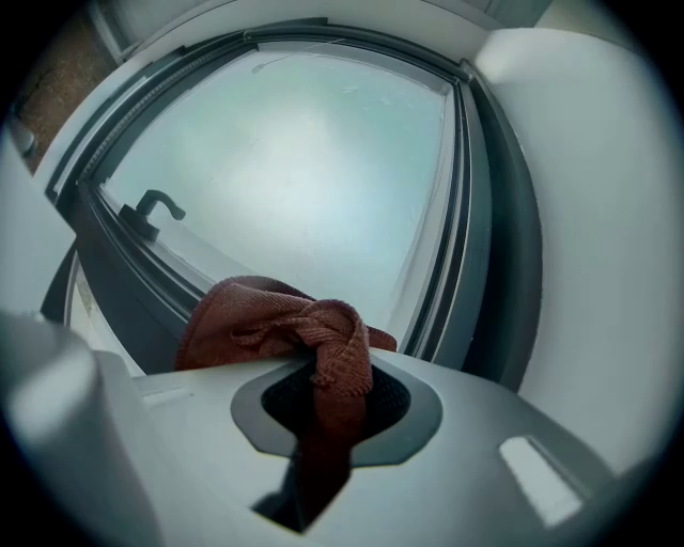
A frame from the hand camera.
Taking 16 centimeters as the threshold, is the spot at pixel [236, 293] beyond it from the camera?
no
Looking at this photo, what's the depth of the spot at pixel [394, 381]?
6.2 centimeters
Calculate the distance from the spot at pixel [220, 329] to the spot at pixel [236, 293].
2.4 centimeters
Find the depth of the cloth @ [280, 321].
8.5 centimeters
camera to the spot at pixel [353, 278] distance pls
18.7 centimeters
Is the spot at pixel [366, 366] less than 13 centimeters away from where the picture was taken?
yes
